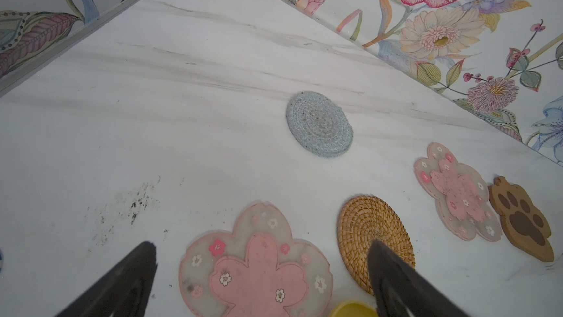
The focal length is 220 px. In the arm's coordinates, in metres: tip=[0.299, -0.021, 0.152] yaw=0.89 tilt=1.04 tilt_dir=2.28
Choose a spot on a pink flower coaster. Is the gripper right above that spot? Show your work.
Pink flower coaster: pixel (255, 278)
Where the gripper would land: (216, 267)
Offset right in the picture ≈ 0.039 m
Offset up in the picture ≈ -0.008 m
Picture right, in the arm's axes = (cos(yaw), sin(yaw)) = (cos(0.89), sin(0.89)) = (0.629, 0.777)
Picture up, in the arm's axes = (-sin(yaw), cos(yaw)) = (-0.777, 0.629)
Move = offset right · picture right + offset up · picture up = 0.039 · (0.629, 0.777) + (-0.008) · (-0.777, 0.629) = (0.031, 0.025) m
Goal = tip + move = (0.299, -0.021) + (0.031, 0.025) = (0.330, 0.004) m
Distance to move = √(0.031² + 0.025²) = 0.040 m
Lined up (within 0.02 m)? 0.040 ≥ 0.02, so no
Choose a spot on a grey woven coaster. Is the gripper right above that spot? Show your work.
Grey woven coaster: pixel (318, 123)
Where the gripper would land: (216, 267)
Offset right in the picture ≈ 0.136 m
Offset up in the picture ≈ 0.177 m
Picture right, in the arm's axes = (cos(yaw), sin(yaw)) = (cos(0.89), sin(0.89)) = (0.629, 0.777)
Picture up, in the arm's axes = (-sin(yaw), cos(yaw)) = (-0.777, 0.629)
Move = offset right · picture right + offset up · picture up = 0.136 · (0.629, 0.777) + 0.177 · (-0.777, 0.629) = (-0.052, 0.217) m
Goal = tip + move = (0.299, -0.021) + (-0.052, 0.217) = (0.247, 0.196) m
Distance to move = √((-0.052)² + 0.217²) = 0.223 m
Lined up (within 0.02 m)? 0.223 ≥ 0.02, so no
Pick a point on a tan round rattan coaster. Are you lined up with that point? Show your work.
Tan round rattan coaster: pixel (368, 221)
Where the gripper would land: (216, 267)
Offset right in the picture ≈ 0.186 m
Offset up in the picture ≈ 0.047 m
Picture right, in the arm's axes = (cos(yaw), sin(yaw)) = (cos(0.89), sin(0.89)) = (0.629, 0.777)
Picture up, in the arm's axes = (-sin(yaw), cos(yaw)) = (-0.777, 0.629)
Move = offset right · picture right + offset up · picture up = 0.186 · (0.629, 0.777) + 0.047 · (-0.777, 0.629) = (0.080, 0.174) m
Goal = tip + move = (0.299, -0.021) + (0.080, 0.174) = (0.379, 0.153) m
Distance to move = √(0.080² + 0.174²) = 0.192 m
Lined up (within 0.02 m)? 0.192 ≥ 0.02, so no
